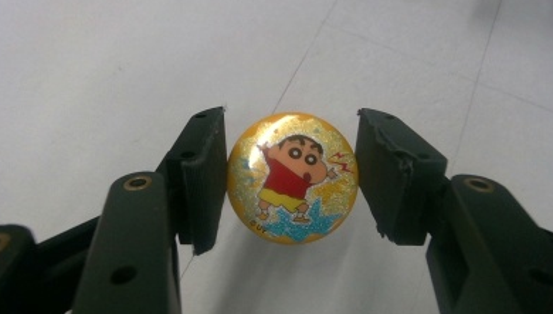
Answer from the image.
[INFO] distance camera to the surface at (169, 168) (millimetres): 75
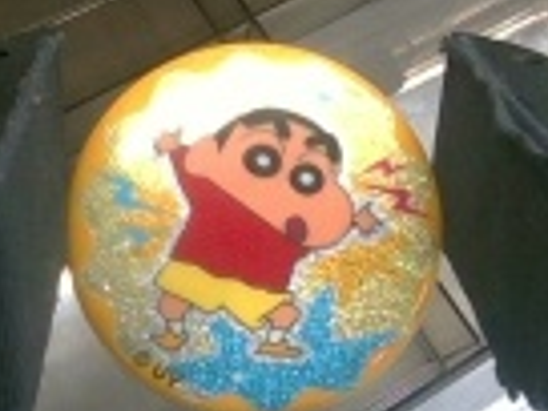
[INFO] distance camera to the surface at (400, 328) (millimetres): 93
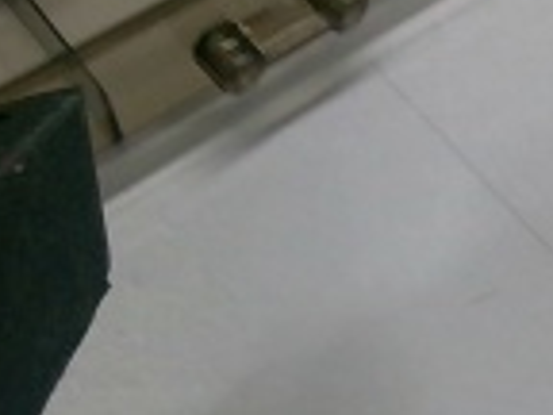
[INFO] distance camera to the surface at (278, 132) (millimetres): 169
